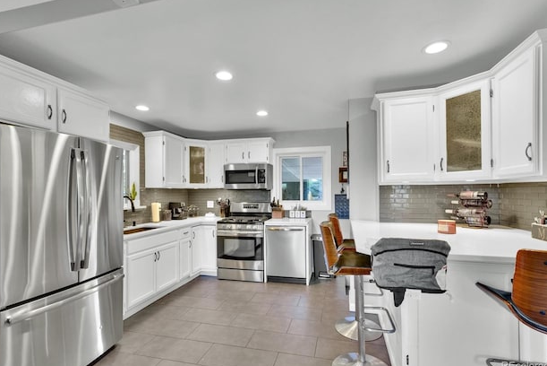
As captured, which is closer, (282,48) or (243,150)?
(282,48)

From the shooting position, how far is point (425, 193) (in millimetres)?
2804

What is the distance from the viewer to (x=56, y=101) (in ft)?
6.83

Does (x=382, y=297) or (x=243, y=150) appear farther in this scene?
(x=243, y=150)

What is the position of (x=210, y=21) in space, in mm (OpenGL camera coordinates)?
(-378, 976, -1607)

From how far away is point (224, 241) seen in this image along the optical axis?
4129mm

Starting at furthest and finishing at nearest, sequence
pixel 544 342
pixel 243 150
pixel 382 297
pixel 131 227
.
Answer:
pixel 243 150, pixel 131 227, pixel 382 297, pixel 544 342

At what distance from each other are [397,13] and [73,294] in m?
2.82

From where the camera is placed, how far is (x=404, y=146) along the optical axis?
256cm

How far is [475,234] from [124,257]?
10.4 ft

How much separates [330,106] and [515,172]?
199 centimetres

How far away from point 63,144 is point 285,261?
9.74 feet

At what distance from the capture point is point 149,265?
10.1 ft

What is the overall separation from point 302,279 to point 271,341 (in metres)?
1.52

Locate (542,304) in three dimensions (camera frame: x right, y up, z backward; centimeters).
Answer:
(112, -50, -112)

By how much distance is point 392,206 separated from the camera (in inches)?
114

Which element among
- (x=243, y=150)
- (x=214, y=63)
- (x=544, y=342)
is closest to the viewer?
(x=544, y=342)

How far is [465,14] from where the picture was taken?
5.13 feet

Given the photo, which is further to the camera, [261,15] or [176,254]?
[176,254]

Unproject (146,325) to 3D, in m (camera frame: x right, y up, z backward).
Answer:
(-1.28, -1.43, -2.71)

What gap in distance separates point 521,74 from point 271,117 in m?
2.64

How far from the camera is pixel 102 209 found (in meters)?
2.16

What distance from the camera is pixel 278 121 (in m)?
4.05
